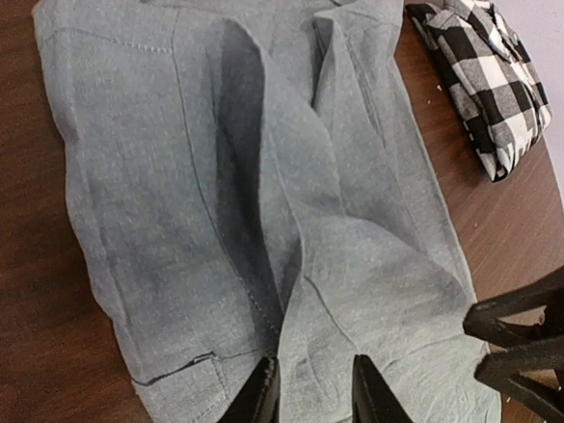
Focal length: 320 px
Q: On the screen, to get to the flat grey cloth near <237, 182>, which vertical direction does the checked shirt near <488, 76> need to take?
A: down
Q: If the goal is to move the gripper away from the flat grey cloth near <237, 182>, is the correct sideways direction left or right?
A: right
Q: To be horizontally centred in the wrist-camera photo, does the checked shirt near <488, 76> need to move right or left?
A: left
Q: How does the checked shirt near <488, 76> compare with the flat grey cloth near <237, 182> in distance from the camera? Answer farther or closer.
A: farther
